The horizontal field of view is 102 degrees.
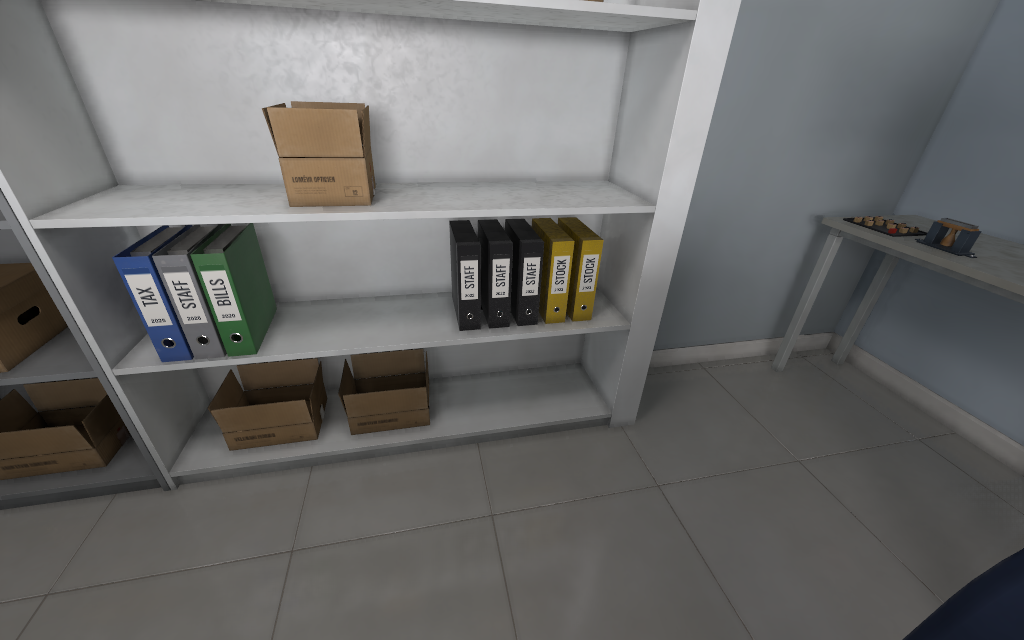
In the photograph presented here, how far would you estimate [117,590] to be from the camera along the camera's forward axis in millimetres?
1126

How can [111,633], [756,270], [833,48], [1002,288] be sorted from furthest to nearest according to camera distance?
1. [756,270]
2. [833,48]
3. [1002,288]
4. [111,633]

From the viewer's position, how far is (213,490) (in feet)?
4.598

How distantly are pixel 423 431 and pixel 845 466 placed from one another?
1620 millimetres

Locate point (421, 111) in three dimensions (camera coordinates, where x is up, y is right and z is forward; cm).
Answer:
(65.7, -28.5, 131.0)

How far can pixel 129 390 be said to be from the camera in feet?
3.971

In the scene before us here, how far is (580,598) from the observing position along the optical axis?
1.153 meters

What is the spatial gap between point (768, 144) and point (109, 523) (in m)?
2.645

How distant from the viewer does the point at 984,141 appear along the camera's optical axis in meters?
1.632

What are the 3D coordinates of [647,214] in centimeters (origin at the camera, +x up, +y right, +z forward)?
(33.3, 42.8, 131.4)

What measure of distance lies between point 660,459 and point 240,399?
1.601m

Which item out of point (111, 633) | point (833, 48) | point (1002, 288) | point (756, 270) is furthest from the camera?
point (756, 270)

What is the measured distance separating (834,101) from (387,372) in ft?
6.753

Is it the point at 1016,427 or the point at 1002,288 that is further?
the point at 1016,427

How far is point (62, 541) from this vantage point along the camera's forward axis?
1.234 m

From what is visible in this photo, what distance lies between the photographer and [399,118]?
4.287 feet

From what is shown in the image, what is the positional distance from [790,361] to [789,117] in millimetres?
1233

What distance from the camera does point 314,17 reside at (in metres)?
1.141

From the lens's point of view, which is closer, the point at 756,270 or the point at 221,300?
the point at 221,300

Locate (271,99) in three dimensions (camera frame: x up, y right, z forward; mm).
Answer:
(642, -700, 1211)

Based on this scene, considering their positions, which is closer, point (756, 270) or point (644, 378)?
point (644, 378)

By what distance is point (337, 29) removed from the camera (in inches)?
45.84

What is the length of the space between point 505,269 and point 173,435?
1249mm
